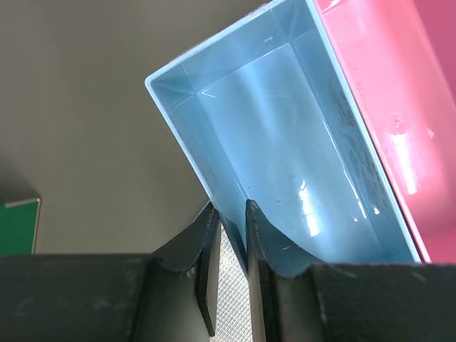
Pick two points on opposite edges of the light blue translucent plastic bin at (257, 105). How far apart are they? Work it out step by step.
Physical size ≈ 7.9 cm
Edges: (205, 190), (363, 123)
Apparent size = √((363 − 205)² + (190 − 123)²) = 172 px
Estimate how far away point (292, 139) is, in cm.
18.7
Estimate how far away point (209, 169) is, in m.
0.146
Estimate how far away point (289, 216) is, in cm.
19.8
